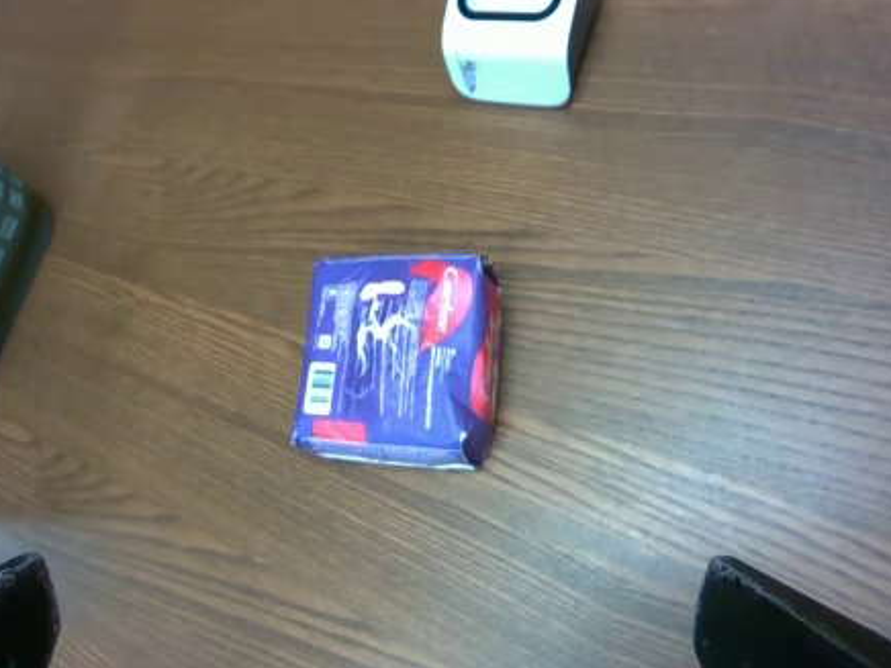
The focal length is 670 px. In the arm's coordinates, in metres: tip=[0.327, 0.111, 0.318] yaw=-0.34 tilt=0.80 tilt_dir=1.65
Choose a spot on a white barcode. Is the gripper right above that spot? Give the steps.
White barcode: at (321, 374)
Going straight down, the gripper lands at: (593, 554)
Gap right in the image ≈ -0.154 m
Gap up in the image ≈ 0.110 m
Image right, in the arm's axes = (cos(yaw), sin(yaw)) = (cos(-0.34), sin(-0.34)) = (0.943, -0.333)
Image up, in the arm's axes = (-sin(yaw), cos(yaw)) = (0.333, 0.943)
Move = gap right · image right + gap up · image up = -0.154 · (0.943, -0.333) + 0.110 · (0.333, 0.943) = (-0.109, 0.155) m
New position = tip + move = (0.327, 0.111) + (-0.109, 0.155) = (0.218, 0.266) m
Distance to move = √((-0.109)² + 0.155²) = 0.189 m
Lined up (within 0.02 m)? 0.189 ≥ 0.02, so no
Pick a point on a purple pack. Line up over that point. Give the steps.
Purple pack: at (403, 334)
Going straight down, the gripper lands at: (593, 554)
Gap right in the image ≈ -0.094 m
Gap up in the image ≈ 0.129 m
Image right, in the arm's axes = (cos(yaw), sin(yaw)) = (cos(-0.34), sin(-0.34)) = (0.943, -0.333)
Image up, in the arm's axes = (-sin(yaw), cos(yaw)) = (0.333, 0.943)
Move = gap right · image right + gap up · image up = -0.094 · (0.943, -0.333) + 0.129 · (0.333, 0.943) = (-0.046, 0.153) m
New position = tip + move = (0.327, 0.111) + (-0.046, 0.153) = (0.281, 0.264) m
Distance to move = √((-0.046)² + 0.153²) = 0.160 m
Lined up before moving (within 0.02 m)? 0.160 ≥ 0.02, so no
